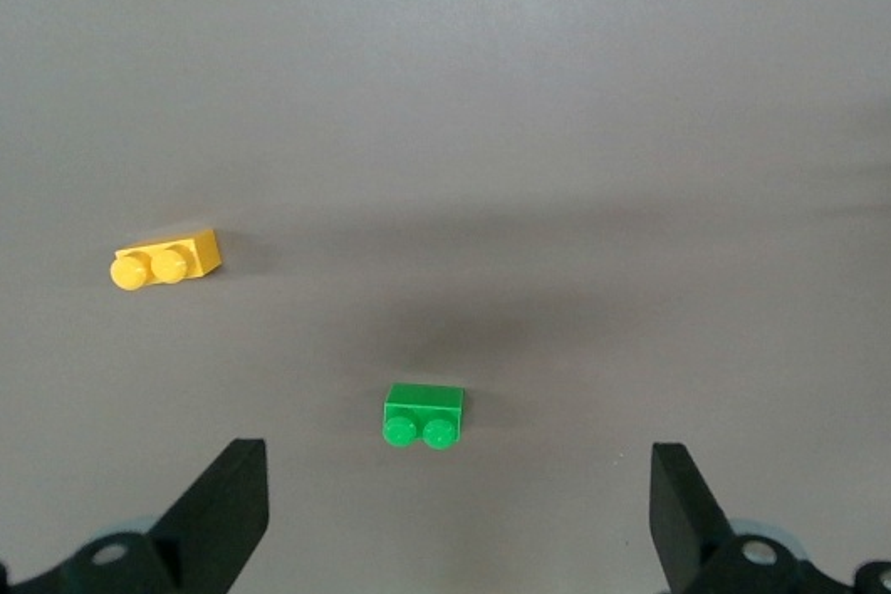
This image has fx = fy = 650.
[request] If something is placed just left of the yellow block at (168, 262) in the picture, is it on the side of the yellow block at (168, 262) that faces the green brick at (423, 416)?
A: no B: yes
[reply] A: no
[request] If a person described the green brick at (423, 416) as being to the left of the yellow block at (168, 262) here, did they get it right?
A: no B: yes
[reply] A: no
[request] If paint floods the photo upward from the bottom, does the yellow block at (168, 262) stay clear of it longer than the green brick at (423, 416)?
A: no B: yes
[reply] B: yes
